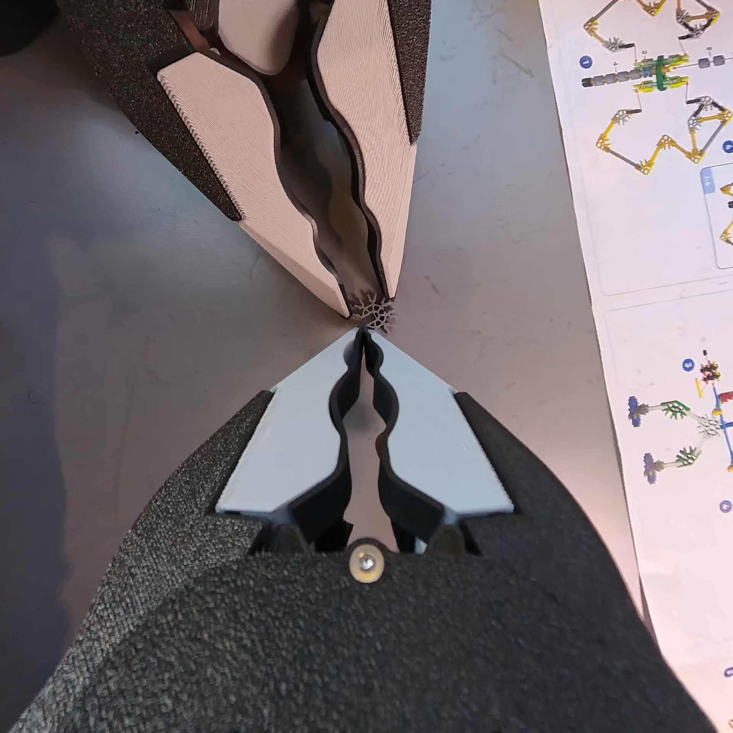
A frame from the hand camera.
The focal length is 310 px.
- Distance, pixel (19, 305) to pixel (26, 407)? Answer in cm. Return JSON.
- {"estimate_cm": 5.2}
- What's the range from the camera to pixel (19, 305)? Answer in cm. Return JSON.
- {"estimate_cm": 15.7}
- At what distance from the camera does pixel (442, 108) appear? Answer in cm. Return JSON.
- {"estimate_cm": 16.2}
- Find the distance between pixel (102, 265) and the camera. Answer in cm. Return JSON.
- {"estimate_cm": 15.8}
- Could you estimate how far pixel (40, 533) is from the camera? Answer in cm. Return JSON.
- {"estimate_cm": 15.6}
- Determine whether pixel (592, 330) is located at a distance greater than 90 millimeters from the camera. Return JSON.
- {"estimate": true}
